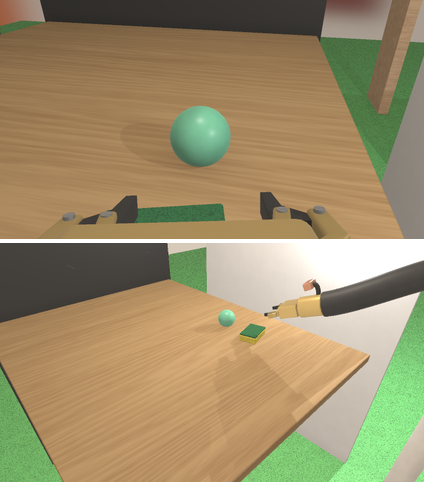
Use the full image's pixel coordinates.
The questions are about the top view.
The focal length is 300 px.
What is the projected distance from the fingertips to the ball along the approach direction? ~15.0 centimeters
